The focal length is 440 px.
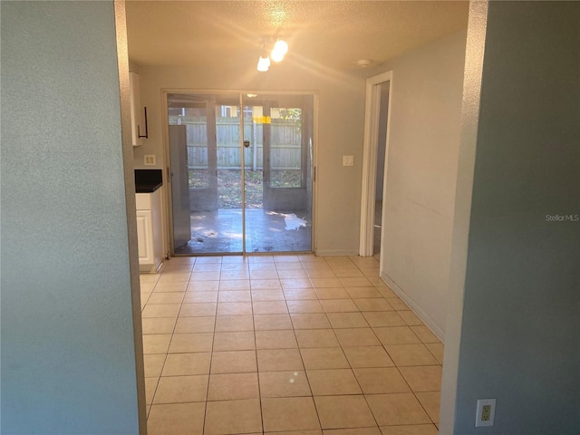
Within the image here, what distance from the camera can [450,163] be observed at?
305cm

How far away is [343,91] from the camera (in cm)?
502

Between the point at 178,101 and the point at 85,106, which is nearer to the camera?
the point at 85,106

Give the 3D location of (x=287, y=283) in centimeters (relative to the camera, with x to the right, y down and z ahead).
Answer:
(-2, 65, 436)

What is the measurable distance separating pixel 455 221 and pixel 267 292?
2.59 metres

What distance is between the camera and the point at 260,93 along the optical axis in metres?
5.01

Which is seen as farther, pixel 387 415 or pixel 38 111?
pixel 387 415

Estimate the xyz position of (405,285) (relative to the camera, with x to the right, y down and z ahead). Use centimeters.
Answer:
(103, 60, 395)

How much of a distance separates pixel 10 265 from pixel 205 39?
249 cm

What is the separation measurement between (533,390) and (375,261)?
3317 millimetres

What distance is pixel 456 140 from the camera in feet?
9.80

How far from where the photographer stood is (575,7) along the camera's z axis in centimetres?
157

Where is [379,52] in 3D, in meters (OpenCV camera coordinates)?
(0.79, -1.46, 3.91)

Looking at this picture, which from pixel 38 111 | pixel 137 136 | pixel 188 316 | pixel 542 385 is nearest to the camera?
pixel 38 111

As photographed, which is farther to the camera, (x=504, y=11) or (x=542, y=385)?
(x=542, y=385)

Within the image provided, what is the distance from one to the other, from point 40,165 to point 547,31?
1.81m

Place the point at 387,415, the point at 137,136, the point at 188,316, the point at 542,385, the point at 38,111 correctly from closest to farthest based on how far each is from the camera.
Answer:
the point at 38,111, the point at 542,385, the point at 387,415, the point at 188,316, the point at 137,136

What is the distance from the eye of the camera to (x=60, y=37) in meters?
1.40

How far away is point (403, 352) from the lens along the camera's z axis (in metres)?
3.02

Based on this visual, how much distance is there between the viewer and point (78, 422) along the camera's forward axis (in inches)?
64.6

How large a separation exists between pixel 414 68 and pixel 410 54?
0.49 feet

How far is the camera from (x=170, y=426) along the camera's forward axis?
2.22m

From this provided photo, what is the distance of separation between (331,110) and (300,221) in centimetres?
141
